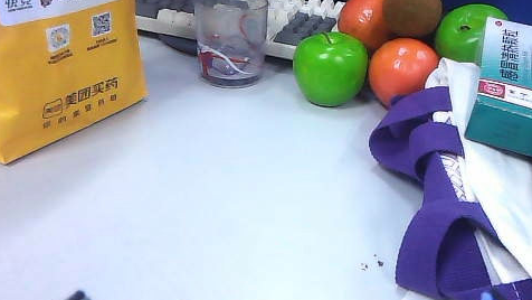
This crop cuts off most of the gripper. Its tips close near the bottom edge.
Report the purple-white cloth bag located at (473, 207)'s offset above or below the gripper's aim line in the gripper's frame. 146 mm down
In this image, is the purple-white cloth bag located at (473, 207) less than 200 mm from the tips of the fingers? No
